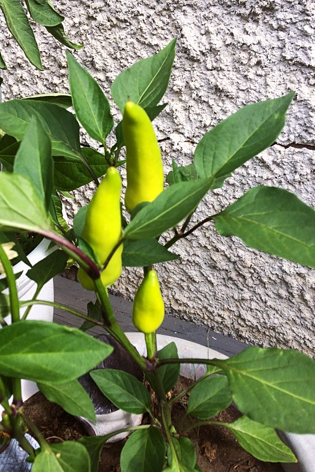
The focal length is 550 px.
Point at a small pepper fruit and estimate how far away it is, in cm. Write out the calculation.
Pixel: (104, 229)
Edges: (93, 289), (110, 167)
Apparent size = √((110 − 93)² + (289 − 167)²) = 123 px
True size ≈ 7.0 cm
Depth = focal length × true size / apparent size = 550 × 7.0 / 123 = 31.3 cm
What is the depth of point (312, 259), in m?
0.307
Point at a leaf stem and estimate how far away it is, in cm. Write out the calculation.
Pixel: (187, 232)
Edges: (164, 245), (215, 214)
Apparent size = √((215 − 164)² + (245 − 214)²) = 60 px
True size ≈ 4.0 cm
Depth = focal length × true size / apparent size = 550 × 4.0 / 60 = 36.7 cm
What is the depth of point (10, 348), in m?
0.304
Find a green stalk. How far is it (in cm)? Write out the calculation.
Pixel: (115, 325)
Edges: (94, 281), (142, 369)
Apparent size = √((142 − 94)² + (369 − 281)²) = 100 px
True size ≈ 6.7 cm
Depth = focal length × true size / apparent size = 550 × 6.7 / 100 = 36.9 cm
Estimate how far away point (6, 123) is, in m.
0.379
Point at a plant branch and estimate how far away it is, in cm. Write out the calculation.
Pixel: (61, 307)
Edges: (20, 301), (103, 323)
Apparent size = √((103 − 20)² + (323 − 301)²) = 86 px
True size ≈ 5.5 cm
Depth = focal length × true size / apparent size = 550 × 5.5 / 86 = 35.2 cm
